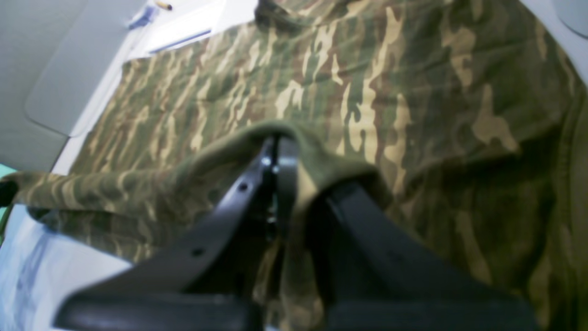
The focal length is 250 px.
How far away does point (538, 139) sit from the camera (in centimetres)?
16.9

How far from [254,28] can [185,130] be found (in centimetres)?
19.8

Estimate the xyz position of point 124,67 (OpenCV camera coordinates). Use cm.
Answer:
(-42.1, -24.3, 61.8)

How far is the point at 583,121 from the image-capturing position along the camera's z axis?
161 millimetres

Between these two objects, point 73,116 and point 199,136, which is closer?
point 199,136

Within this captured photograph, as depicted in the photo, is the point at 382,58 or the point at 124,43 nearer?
the point at 382,58

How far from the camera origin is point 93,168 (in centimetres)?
46.4

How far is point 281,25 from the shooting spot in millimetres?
371

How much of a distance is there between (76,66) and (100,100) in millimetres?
104

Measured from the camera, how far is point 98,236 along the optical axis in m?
0.358

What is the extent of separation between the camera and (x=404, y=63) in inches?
9.63

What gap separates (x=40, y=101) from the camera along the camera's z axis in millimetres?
549

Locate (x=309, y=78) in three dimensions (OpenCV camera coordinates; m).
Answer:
(0.018, -0.104, 0.299)

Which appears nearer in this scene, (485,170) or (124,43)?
(485,170)

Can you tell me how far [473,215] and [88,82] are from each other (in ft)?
2.659

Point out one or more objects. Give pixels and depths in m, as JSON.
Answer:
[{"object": "T-shirt", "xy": [367, 82], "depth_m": 0.256}]

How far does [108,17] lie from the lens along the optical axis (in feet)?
2.119

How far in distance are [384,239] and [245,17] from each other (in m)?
0.479
